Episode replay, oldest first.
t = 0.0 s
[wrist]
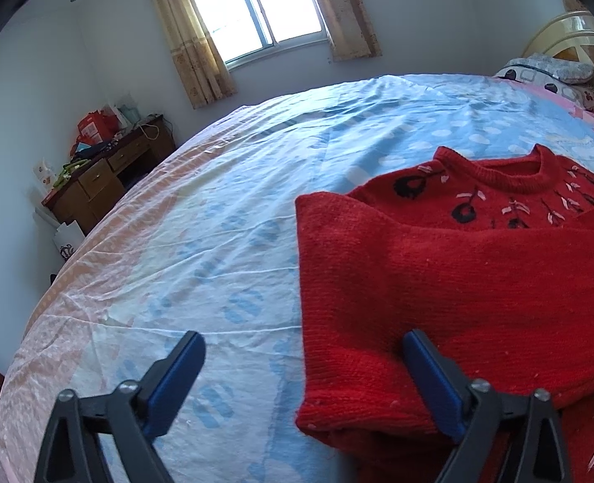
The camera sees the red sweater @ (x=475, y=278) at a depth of 10.9 centimetres.
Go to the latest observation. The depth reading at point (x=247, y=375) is 12.5 centimetres.
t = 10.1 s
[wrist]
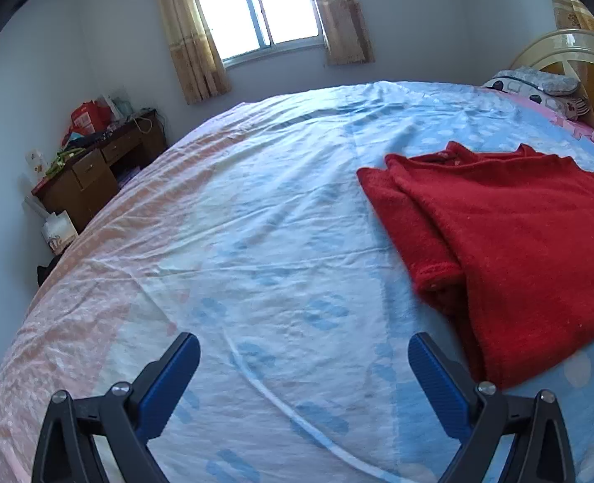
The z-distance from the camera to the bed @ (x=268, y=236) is 23.1 centimetres.
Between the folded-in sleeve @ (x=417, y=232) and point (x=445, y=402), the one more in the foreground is point (x=445, y=402).
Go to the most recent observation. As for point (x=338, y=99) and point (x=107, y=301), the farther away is point (x=338, y=99).
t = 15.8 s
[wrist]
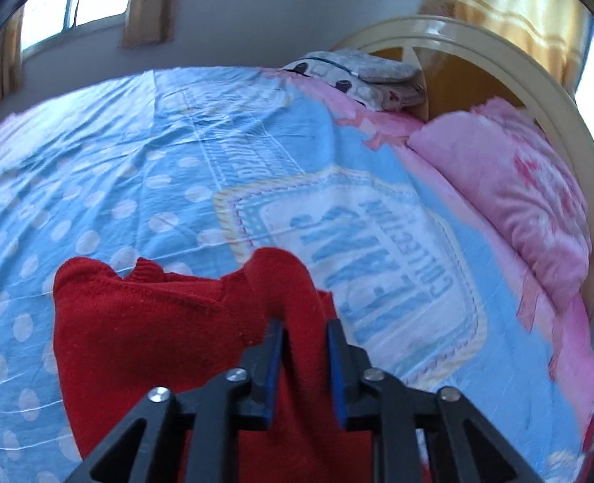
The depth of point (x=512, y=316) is 25.0 centimetres.
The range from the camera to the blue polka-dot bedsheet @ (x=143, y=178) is 27.2 centimetres.
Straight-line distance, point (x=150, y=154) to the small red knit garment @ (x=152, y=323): 28.7 centimetres.
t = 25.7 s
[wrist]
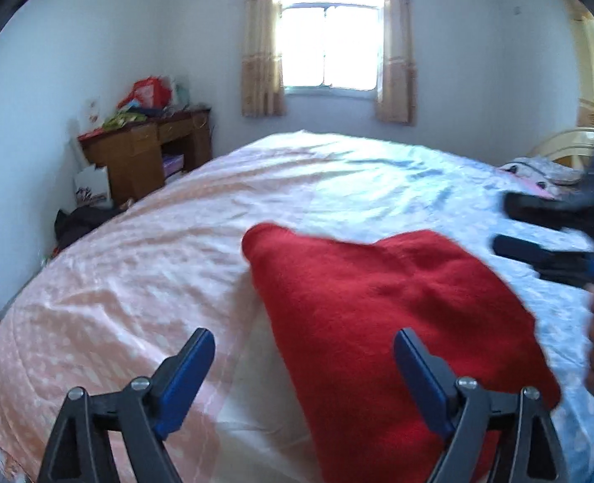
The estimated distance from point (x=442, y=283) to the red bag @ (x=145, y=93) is 239.0 centimetres.
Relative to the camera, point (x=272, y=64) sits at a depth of 179.7 centimetres.
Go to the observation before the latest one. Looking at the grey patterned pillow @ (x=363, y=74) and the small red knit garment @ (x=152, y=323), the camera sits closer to the small red knit garment.
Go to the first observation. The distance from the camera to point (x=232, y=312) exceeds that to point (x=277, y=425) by 6.5 centimetres.
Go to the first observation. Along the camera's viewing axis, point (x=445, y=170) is 20.1 centimetres out.
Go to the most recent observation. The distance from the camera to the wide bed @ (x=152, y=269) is 26.2 centimetres.
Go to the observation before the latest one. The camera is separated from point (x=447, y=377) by 18.4 centimetres.
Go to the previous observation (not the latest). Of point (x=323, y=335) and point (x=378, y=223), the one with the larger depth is point (x=378, y=223).
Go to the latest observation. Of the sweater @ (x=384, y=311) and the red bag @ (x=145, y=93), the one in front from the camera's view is the sweater.
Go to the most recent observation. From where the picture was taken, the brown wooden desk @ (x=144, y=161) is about 141.0 centimetres away.
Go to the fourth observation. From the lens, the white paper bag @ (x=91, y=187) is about 132.8 centimetres away.
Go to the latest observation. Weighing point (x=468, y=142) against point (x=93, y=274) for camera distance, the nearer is point (x=93, y=274).
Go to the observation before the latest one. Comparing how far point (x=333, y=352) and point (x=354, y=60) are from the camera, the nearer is point (x=333, y=352).
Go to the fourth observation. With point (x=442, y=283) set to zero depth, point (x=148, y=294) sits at 4.9 centimetres.
